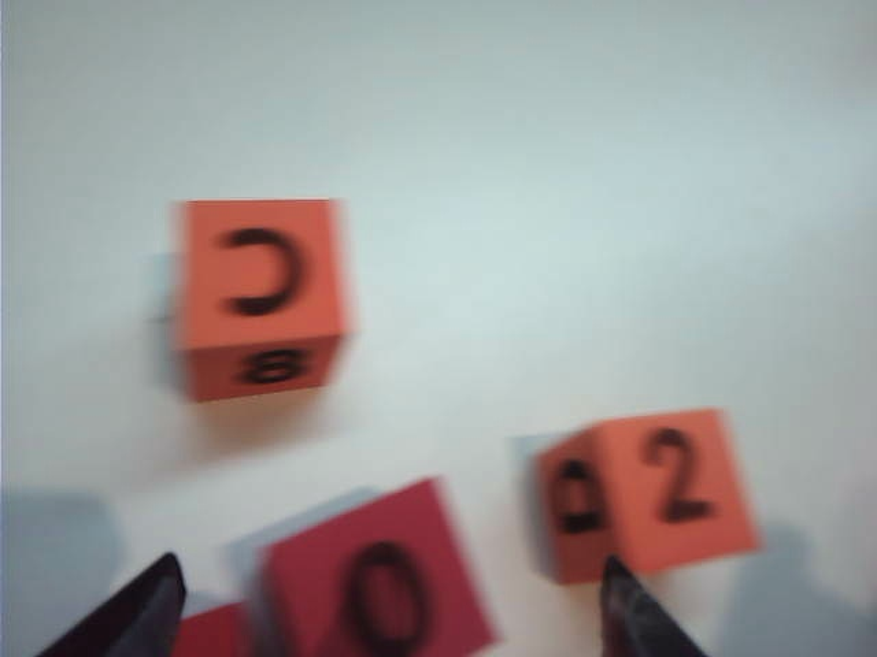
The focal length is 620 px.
Teleop here, how wide is the orange block at (263, 320) so I can set the jaws (inches)? Leave out the unit.
1.8
Along its longest axis, how long is the orange block at (263, 320) (inches)? Leave out the unit.
2.6
